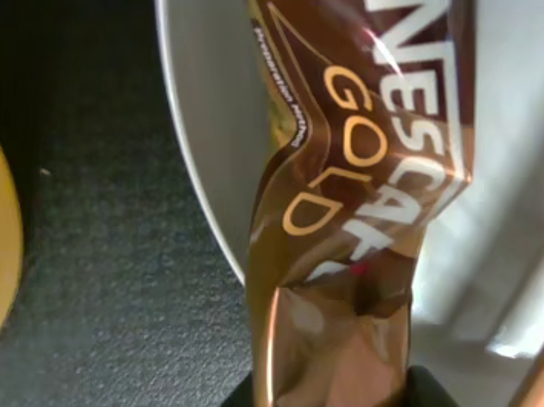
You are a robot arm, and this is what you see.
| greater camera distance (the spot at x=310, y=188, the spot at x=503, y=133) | The spot at x=503, y=133. |
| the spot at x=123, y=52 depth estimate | 10.3 cm. |
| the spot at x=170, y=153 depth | 10.9 cm. |
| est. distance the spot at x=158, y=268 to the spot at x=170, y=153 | 2.7 cm. |
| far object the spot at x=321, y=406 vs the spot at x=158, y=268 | The spot at x=158, y=268. |
